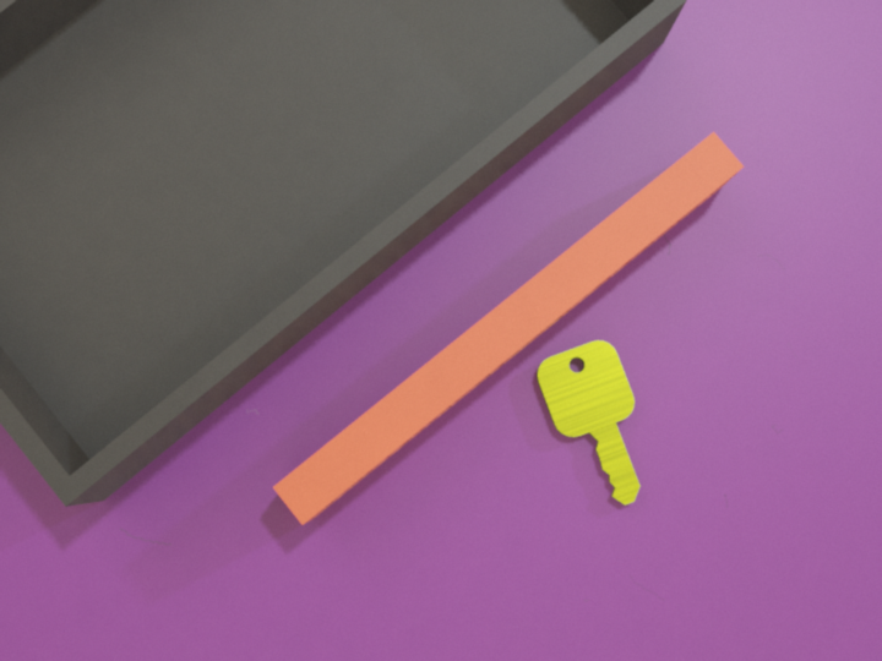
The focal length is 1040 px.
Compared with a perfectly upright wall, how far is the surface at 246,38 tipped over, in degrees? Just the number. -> 90
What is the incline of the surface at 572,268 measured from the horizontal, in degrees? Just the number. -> 0
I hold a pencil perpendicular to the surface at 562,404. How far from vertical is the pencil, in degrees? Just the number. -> 0
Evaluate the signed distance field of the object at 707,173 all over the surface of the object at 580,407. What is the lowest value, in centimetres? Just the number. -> 0.6
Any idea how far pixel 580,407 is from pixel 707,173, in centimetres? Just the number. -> 6.4
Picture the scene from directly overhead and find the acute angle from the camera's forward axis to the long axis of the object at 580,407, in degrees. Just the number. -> 20
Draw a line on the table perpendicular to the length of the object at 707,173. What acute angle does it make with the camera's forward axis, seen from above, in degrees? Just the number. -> 39
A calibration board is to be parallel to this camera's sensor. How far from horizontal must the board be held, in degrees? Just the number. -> 6
